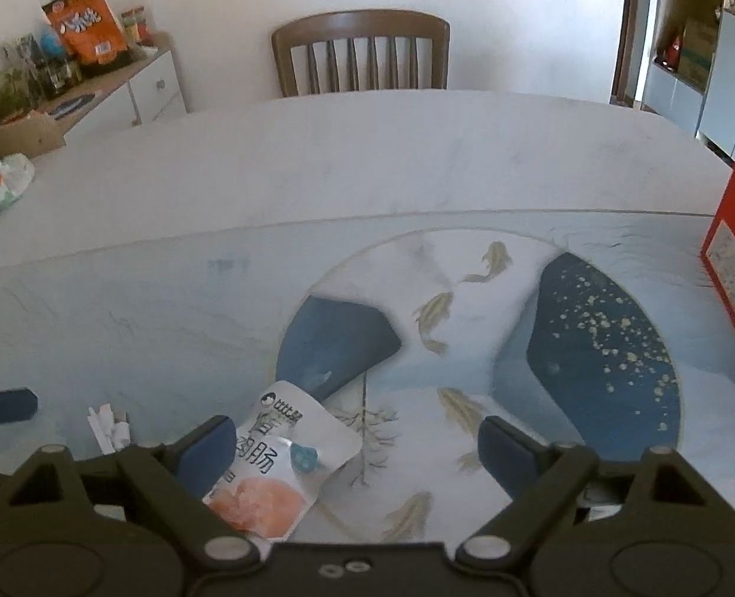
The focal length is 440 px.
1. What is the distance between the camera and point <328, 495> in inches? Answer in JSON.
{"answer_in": 7.7}
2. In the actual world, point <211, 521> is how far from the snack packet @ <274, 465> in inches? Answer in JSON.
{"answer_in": 5.6}
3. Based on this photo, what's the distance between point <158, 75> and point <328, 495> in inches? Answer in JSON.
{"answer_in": 43.8}
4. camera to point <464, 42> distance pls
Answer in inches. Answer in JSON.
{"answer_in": 41.7}
